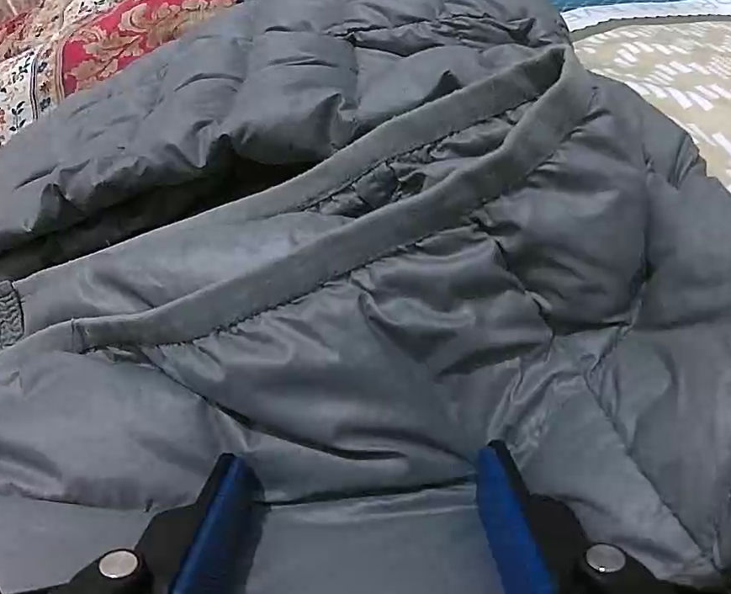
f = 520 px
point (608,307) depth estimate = 0.116 m
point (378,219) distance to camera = 0.118 m
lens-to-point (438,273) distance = 0.114 m
